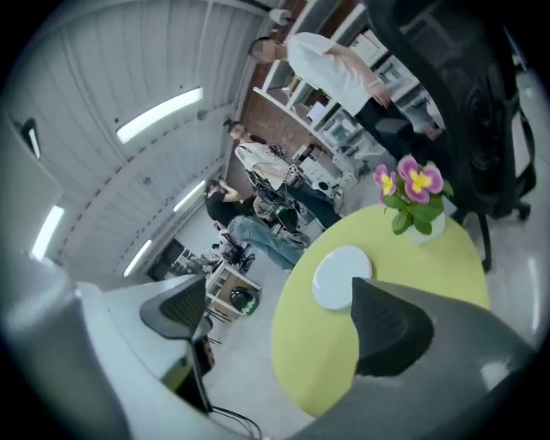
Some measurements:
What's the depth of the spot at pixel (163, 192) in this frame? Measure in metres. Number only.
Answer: 2.49
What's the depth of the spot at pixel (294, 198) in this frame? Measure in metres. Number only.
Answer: 1.11
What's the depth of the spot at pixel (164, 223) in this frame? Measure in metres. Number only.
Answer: 3.26
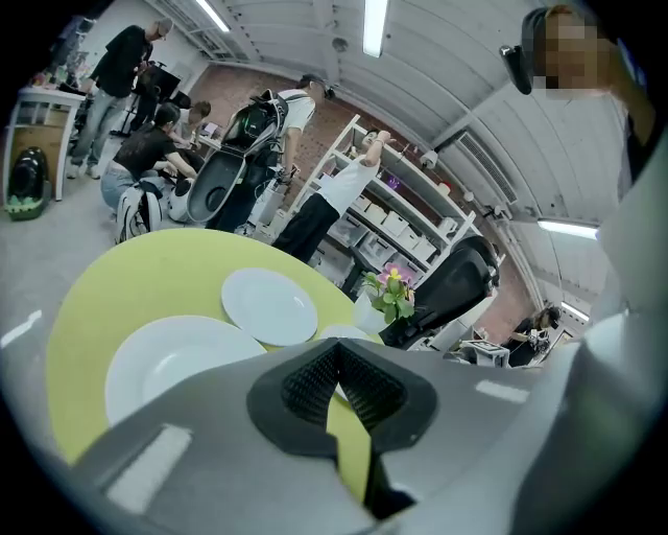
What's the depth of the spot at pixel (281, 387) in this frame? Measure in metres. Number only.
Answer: 0.06
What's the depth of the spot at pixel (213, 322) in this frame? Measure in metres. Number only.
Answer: 0.13
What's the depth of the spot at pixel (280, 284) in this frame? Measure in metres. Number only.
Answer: 0.26
